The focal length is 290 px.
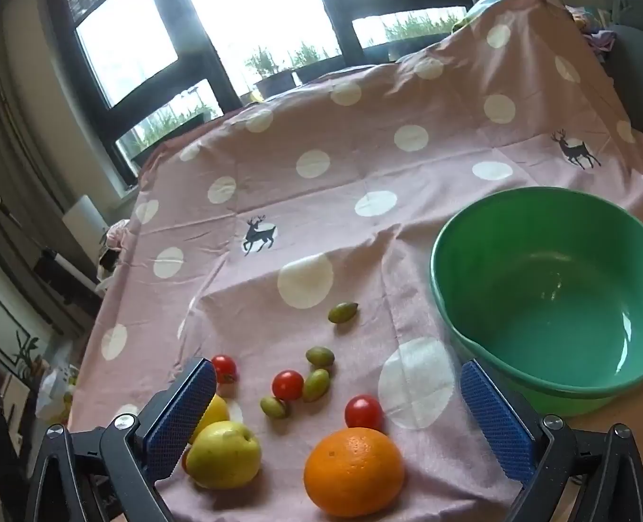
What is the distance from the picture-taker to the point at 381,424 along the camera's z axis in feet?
0.609

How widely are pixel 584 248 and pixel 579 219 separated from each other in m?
0.029

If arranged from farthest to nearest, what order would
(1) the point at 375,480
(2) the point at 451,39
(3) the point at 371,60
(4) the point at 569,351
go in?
(3) the point at 371,60 → (2) the point at 451,39 → (4) the point at 569,351 → (1) the point at 375,480

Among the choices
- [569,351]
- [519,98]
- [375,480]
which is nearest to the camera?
[375,480]

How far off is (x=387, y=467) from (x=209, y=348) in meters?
0.255

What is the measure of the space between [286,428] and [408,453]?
110mm

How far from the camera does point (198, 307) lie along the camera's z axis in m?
0.362

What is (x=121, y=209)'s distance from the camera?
117.0cm

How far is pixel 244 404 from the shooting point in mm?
255

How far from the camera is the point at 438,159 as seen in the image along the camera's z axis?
464 mm

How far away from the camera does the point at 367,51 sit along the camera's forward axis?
1051 mm

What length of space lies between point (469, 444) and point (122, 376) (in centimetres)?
45.9

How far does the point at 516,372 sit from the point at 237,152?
2.110 feet

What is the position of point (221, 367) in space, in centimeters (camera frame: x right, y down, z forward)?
(-10.4, 10.8, 27.5)

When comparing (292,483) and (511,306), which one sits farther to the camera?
(511,306)

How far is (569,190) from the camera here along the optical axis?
0.617 feet

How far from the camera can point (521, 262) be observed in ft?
0.768

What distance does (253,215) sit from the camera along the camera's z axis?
1.741ft

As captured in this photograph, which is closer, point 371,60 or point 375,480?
point 375,480

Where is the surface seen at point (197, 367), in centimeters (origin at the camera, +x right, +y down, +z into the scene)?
(-4.8, 3.9, 9.8)

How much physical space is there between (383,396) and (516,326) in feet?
0.416

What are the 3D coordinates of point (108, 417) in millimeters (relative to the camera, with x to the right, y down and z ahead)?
(-315, 219, 293)

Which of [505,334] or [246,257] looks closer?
[505,334]
